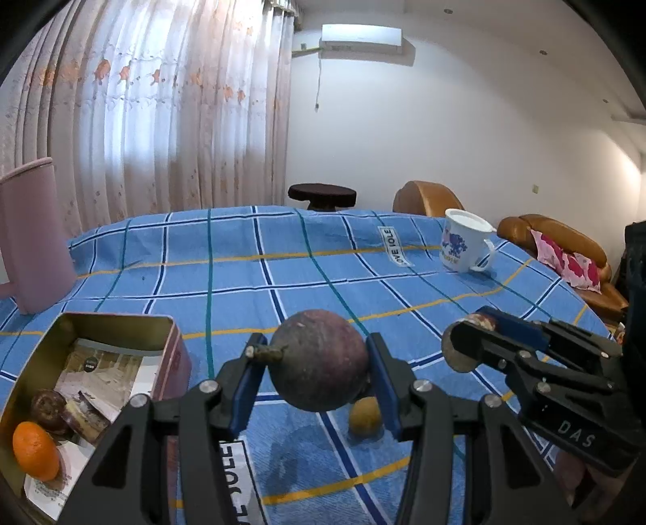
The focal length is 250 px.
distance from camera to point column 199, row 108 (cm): 107.2
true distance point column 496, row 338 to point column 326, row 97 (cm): 267.5
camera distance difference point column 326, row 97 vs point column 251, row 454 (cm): 190.8
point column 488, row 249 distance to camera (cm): 35.4
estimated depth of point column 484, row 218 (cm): 219.6
